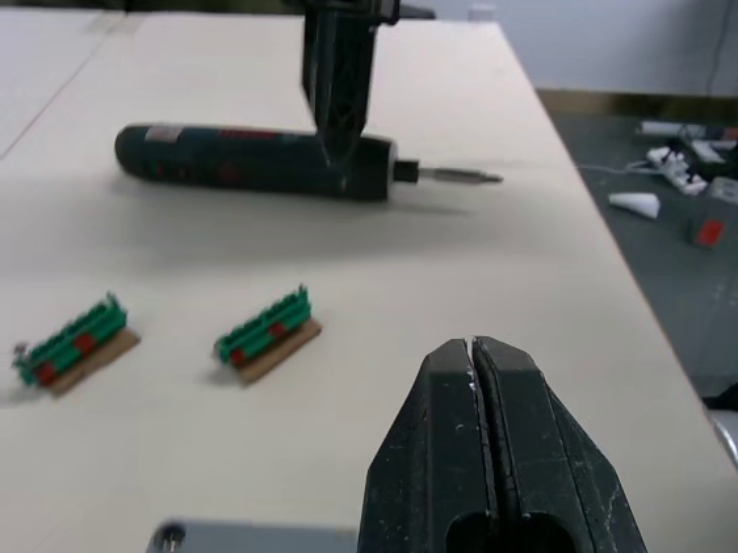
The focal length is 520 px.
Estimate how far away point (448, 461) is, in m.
0.062
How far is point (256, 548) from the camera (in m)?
0.109
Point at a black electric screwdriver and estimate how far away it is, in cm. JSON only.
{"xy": [372, 171], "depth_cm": 27.3}
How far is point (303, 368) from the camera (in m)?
0.219
